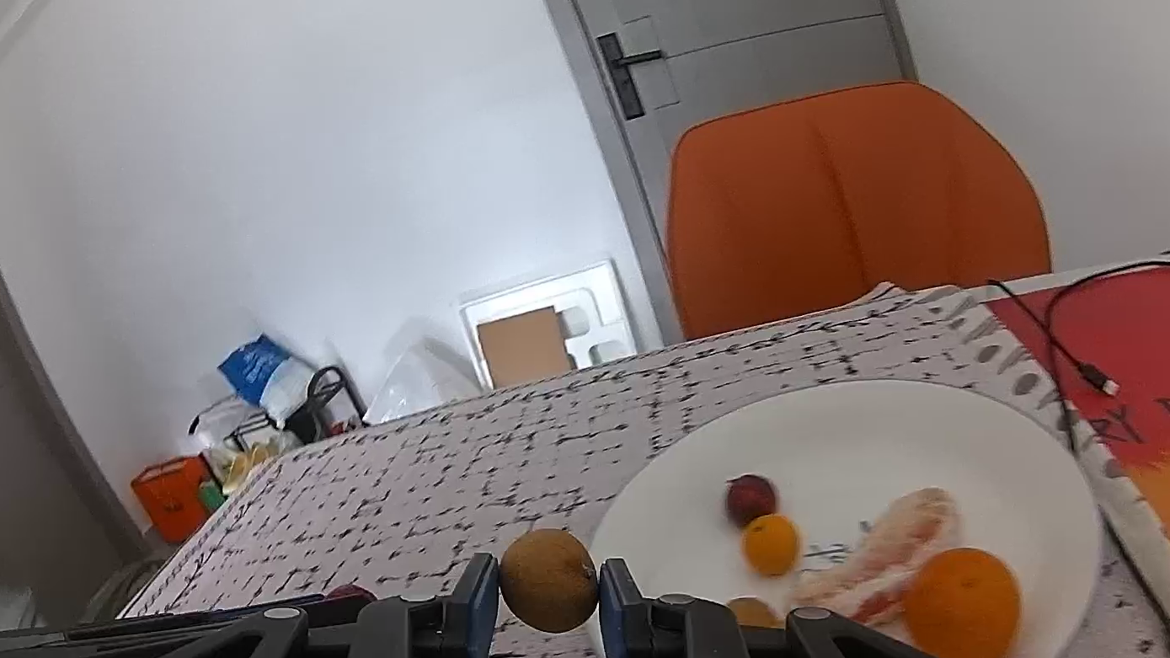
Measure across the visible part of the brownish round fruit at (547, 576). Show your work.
Physical span ≈ 2.2 cm
Edge pixels: (547, 529), (547, 632)
Span in the image = 632 − 529 = 103 px
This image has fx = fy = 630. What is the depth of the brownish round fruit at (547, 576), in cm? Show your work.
Depth = focal length × physical span ÷ span in the image = 630 × 2.2 ÷ 103 = 13.5 cm
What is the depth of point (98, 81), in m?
1.572
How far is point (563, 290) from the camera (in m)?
1.717
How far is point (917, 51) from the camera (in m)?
1.187
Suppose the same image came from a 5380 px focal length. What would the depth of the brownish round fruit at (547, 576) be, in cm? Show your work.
Depth = focal length × physical span ÷ span in the image = 5380 × 2.2 ÷ 103 = 114.9 cm
